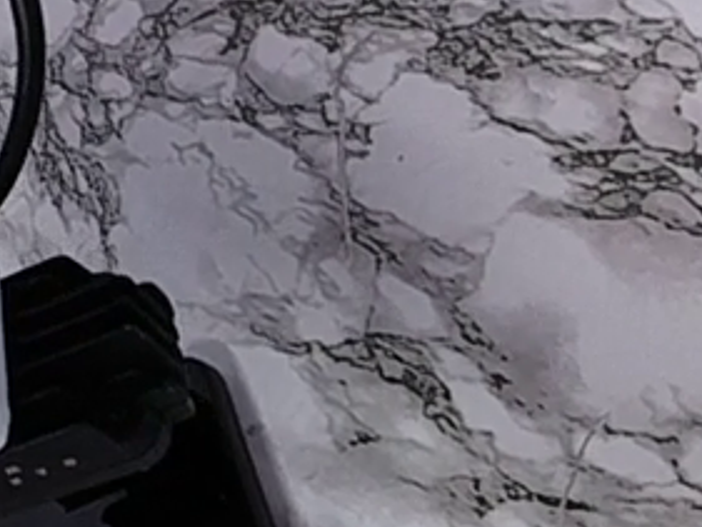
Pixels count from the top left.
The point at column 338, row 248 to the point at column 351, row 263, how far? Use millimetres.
6 mm
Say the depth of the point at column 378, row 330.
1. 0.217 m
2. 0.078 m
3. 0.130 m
1
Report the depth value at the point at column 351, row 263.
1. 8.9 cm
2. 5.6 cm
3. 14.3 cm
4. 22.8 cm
4
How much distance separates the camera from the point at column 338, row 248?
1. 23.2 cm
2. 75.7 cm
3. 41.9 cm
1
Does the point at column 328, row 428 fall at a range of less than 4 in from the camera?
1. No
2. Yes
1
